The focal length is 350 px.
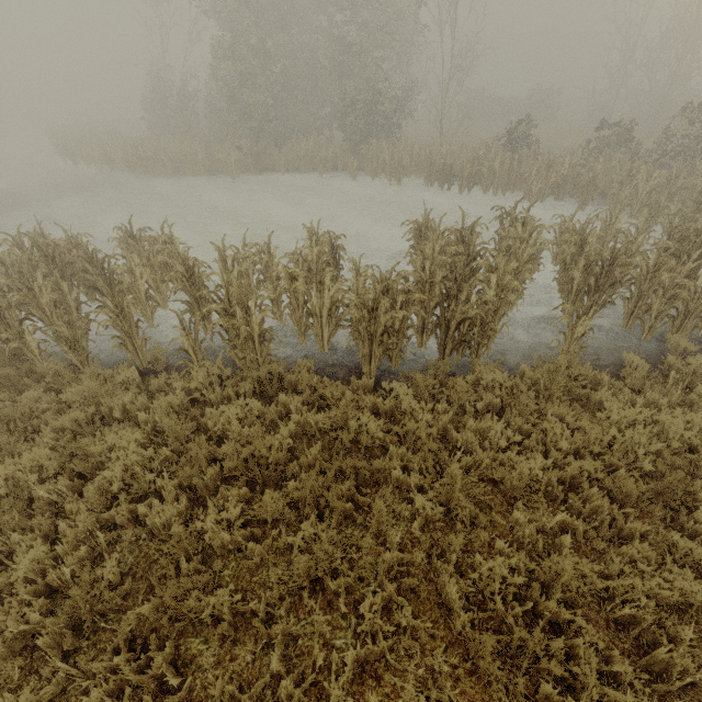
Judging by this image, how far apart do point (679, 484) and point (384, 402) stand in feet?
12.1

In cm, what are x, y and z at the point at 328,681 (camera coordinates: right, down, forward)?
(-20, 299, 318)

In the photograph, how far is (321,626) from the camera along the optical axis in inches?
127

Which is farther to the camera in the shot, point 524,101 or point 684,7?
point 524,101

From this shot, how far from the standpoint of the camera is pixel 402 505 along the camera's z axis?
4316mm

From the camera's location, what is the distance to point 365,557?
13.1 feet

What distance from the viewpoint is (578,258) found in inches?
312

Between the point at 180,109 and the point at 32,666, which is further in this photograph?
the point at 180,109

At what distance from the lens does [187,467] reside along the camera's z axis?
14.9 feet

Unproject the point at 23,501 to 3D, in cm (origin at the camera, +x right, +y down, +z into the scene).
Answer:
(-421, 194, 451)

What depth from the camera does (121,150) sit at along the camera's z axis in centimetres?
2320

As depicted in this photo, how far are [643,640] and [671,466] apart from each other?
94.0 inches

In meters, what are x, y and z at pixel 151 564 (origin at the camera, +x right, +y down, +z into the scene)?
(-2.27, 2.43, 4.00)

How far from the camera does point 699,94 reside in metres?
27.5

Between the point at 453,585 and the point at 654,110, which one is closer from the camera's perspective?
the point at 453,585

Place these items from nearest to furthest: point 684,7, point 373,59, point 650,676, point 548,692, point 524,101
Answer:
point 548,692 < point 650,676 < point 373,59 < point 684,7 < point 524,101

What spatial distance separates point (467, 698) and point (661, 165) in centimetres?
2221

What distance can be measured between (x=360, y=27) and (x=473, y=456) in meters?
27.2

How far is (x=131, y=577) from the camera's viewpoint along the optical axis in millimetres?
3900

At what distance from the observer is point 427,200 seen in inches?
643

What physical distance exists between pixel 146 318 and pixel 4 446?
380 cm

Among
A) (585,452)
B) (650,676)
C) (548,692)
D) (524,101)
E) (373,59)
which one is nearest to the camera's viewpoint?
(548,692)

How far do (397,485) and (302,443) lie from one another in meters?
1.54
